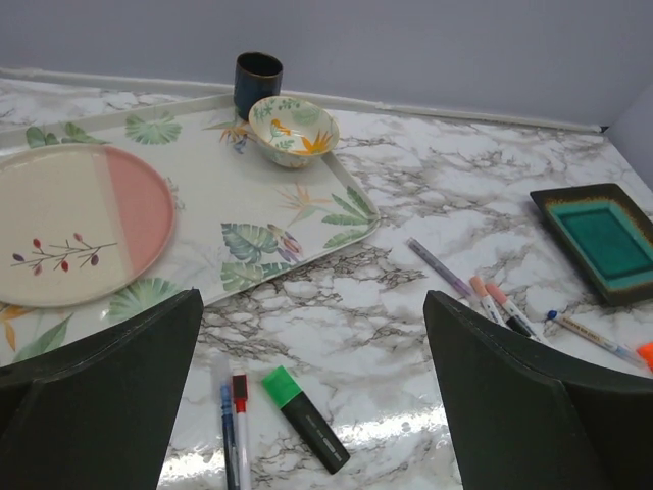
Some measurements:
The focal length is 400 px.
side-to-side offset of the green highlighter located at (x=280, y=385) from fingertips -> Left by 40 mm
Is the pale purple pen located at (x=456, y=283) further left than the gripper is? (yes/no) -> No
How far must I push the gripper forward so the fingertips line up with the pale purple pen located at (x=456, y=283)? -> 210 mm
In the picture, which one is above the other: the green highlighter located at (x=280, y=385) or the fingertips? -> The fingertips
